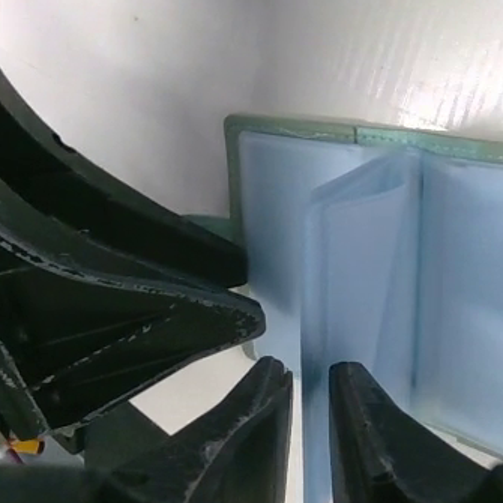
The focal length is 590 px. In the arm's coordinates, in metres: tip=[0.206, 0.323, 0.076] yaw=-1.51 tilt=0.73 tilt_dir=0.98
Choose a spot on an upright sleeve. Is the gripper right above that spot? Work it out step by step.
Upright sleeve: at (361, 237)
Where the gripper would land: (372, 329)
Error right in the image ≈ 0.002 m
Error up in the image ≈ 0.032 m
Image right, in the arm's axes = (cos(yaw), sin(yaw)) = (cos(-1.51), sin(-1.51)) = (0.061, -0.998)
Image up, in the arm's axes = (-sin(yaw), cos(yaw)) = (0.998, 0.061)
Move = error right × image right + error up × image up = 0.002 × (0.061, -0.998) + 0.032 × (0.998, 0.061) = (0.032, 0.000) m
Goal = tip + move = (0.206, 0.323) + (0.032, 0.000) = (0.238, 0.323) m
Distance to move = √(0.032² + 0.000²) = 0.032 m
Lined up (within 0.02 m)? 0.032 ≥ 0.02, so no
